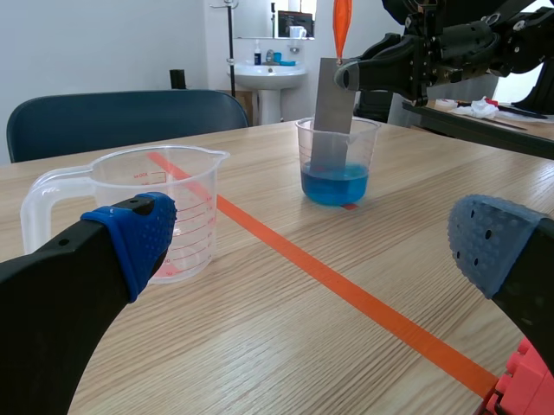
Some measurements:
[request] what is the distance from camera to the spot at column 267, row 72 minus the distance to the spot at column 400, row 142
(in centimetres) Leave out the unit.
[reply] 169.5
[request] Which is more close to camera, the spot at column 375, row 344 or the plate at column 333, row 95?
[reply] spot at column 375, row 344
[request] I need the actual distance from the plate at column 333, row 95 to the spot at column 500, row 15, not the on-screen one. (in centimetres) Leave out the unit.
[reply] 18.9
[request] Looking at this photo, is the spot at column 17, row 237 farther from the camera than the spot at column 156, row 85?
[reply] no
[request] How far from the camera would you say the spot at column 414, row 144 is (centimetres)? Leave out the unit.
[reply] 64.8
[request] Quick one: depth of the spot at column 500, row 15 (centimetres)? Leave out the unit.
[reply] 35.0
[request] Tell me the distance between the spot at column 375, row 344 and the spot at column 400, row 142. (in centimetres) Leave out the unit.
[reply] 53.4
